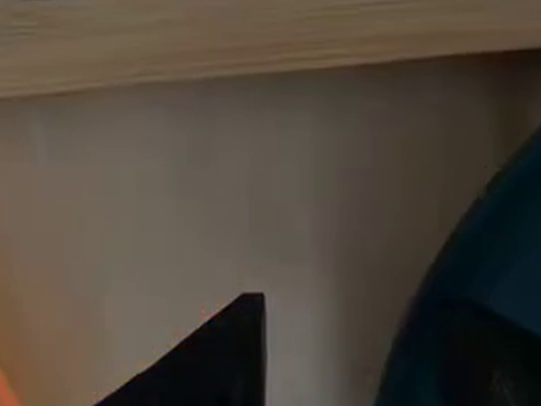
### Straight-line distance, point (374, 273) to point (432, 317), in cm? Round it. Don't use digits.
three centimetres

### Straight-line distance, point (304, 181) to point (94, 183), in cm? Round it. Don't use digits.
four centimetres

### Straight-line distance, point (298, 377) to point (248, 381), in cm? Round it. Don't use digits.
six centimetres

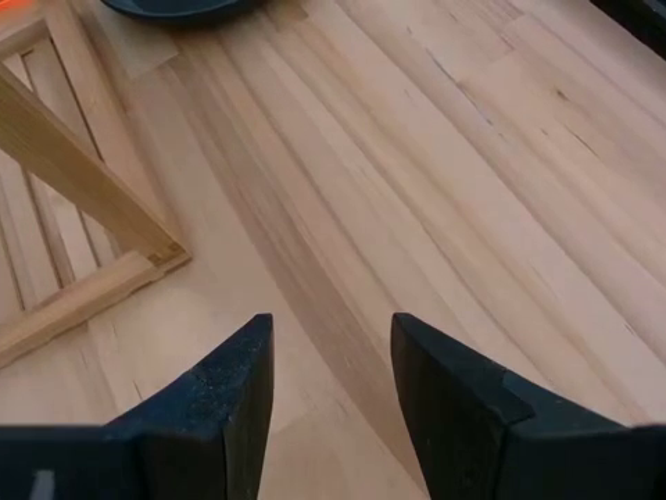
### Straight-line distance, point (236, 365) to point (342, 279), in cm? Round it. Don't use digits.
eighteen centimetres

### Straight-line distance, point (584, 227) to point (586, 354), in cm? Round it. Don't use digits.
seven centimetres

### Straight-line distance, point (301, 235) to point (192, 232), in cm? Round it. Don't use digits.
seven centimetres

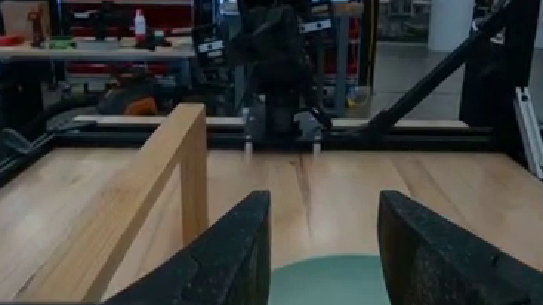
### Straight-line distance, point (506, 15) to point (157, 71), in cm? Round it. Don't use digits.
two hundred ninety-three centimetres

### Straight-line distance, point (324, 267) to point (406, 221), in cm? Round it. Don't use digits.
twenty-eight centimetres

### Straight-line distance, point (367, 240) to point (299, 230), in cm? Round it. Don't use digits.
seven centimetres

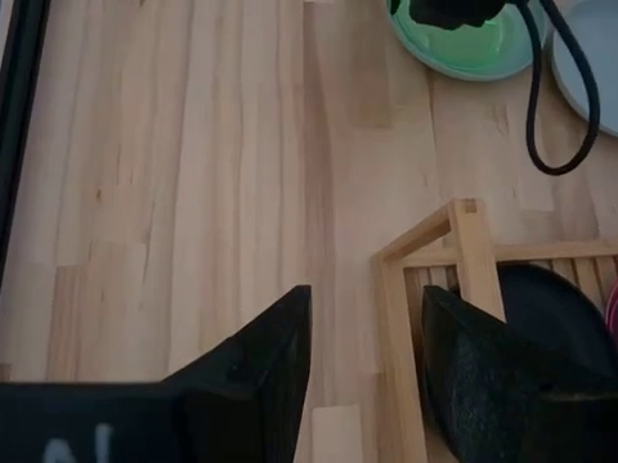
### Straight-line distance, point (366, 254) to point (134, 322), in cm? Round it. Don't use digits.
twenty-one centimetres

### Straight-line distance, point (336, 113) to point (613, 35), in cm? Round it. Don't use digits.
thirty-nine centimetres

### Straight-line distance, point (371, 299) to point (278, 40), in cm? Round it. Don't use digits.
twenty-nine centimetres

